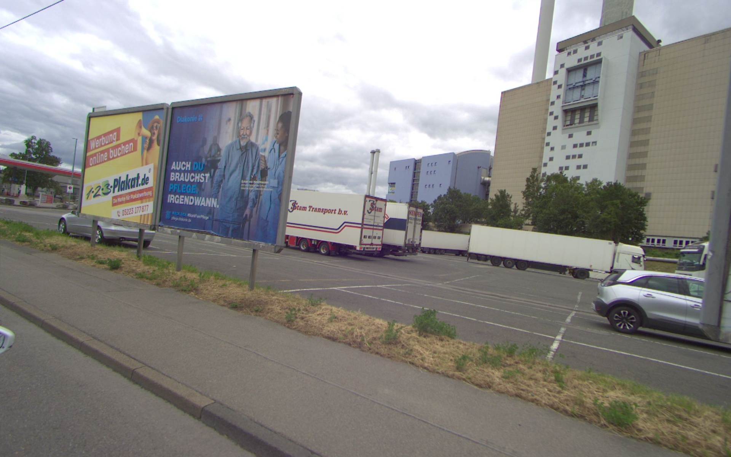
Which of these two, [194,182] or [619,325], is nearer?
[194,182]

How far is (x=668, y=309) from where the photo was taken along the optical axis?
8.83 metres

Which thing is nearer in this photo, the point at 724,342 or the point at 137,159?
the point at 724,342

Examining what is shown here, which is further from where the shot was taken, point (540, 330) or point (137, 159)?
point (137, 159)

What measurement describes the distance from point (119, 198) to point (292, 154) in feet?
18.5

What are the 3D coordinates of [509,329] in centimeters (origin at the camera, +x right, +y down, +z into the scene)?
(291, 179, 768)

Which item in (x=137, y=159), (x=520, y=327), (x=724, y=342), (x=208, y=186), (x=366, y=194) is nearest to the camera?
(x=724, y=342)

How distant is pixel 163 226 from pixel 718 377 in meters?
10.5

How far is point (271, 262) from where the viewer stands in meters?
15.8

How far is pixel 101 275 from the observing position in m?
7.41

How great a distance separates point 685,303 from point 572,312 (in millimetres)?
4561

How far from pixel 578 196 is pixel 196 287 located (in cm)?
7693

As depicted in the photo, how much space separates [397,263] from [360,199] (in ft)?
16.7

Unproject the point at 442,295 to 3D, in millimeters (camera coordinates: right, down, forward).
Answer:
(2437, 1772, 12116)

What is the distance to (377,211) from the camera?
2420cm

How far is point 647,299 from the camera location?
906 centimetres

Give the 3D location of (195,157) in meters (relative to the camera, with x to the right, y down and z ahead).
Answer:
(-3.56, -1.63, 7.77)

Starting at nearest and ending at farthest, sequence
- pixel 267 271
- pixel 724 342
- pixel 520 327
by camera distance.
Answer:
pixel 724 342 → pixel 520 327 → pixel 267 271

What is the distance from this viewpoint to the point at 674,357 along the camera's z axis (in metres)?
7.12

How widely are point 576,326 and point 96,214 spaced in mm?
12629

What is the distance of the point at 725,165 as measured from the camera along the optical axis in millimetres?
3512

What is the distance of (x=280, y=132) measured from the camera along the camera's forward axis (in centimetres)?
657

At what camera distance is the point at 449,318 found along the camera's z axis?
26.4ft
